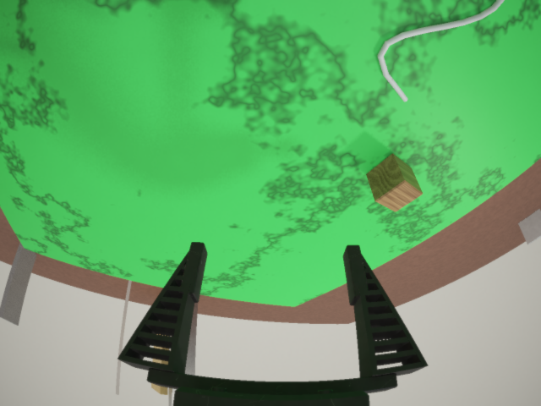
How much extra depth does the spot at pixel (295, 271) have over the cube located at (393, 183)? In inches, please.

8.8 inches.

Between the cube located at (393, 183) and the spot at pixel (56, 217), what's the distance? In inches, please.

16.1 inches.

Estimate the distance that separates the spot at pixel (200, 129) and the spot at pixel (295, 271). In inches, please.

12.1 inches.

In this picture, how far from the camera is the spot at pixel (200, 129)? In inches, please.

7.9 inches.

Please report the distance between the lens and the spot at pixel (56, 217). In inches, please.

11.5 inches.

